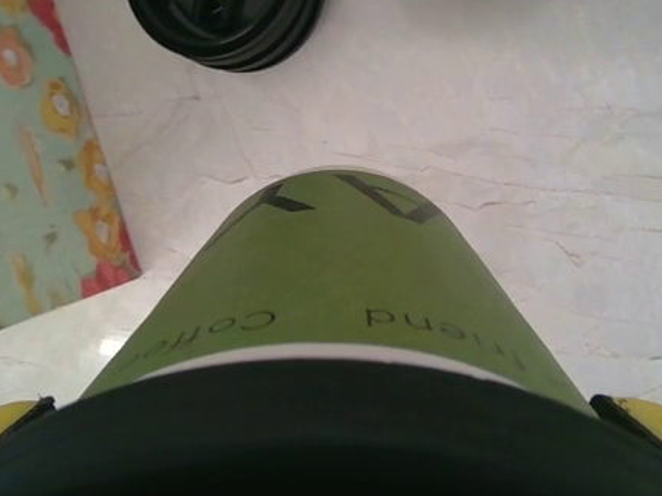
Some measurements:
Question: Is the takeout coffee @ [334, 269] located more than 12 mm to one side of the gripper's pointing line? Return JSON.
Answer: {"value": true}

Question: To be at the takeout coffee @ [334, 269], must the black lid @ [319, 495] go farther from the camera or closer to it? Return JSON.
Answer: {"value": "farther"}

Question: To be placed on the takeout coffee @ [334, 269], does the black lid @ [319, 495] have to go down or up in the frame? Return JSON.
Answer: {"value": "up"}

